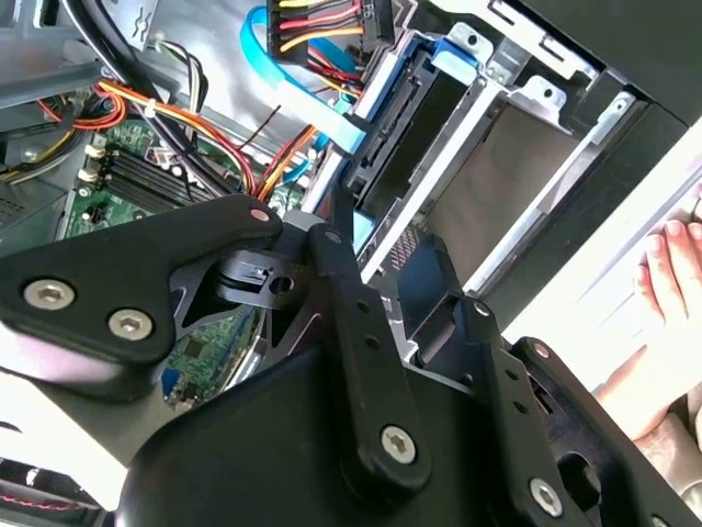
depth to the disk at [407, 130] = 17.6 centimetres.
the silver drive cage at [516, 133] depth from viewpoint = 25.7 centimetres.
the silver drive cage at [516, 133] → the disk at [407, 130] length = 11.3 centimetres.
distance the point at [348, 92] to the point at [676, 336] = 36.4 centimetres.
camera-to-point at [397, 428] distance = 6.5 centimetres.
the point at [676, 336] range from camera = 37.9 centimetres.
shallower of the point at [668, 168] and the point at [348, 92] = The point at [348, 92].
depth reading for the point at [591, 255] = 37.7 centimetres.
